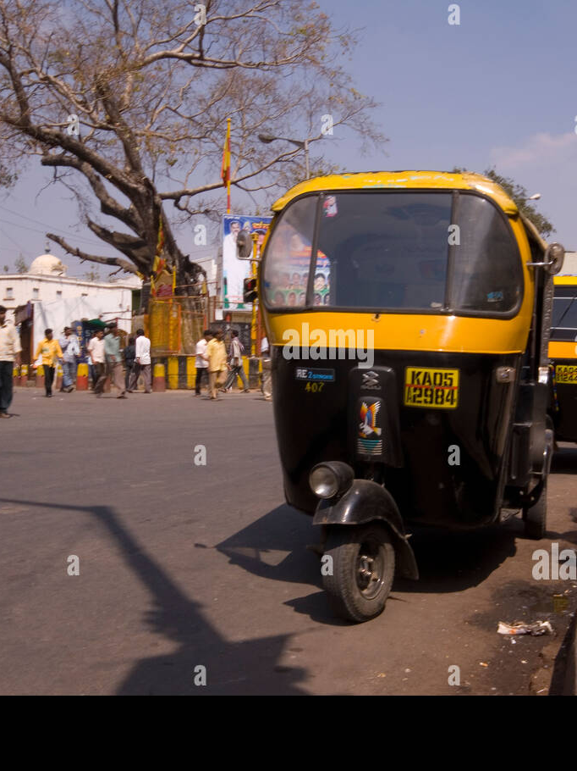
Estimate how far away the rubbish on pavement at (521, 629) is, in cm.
436.7
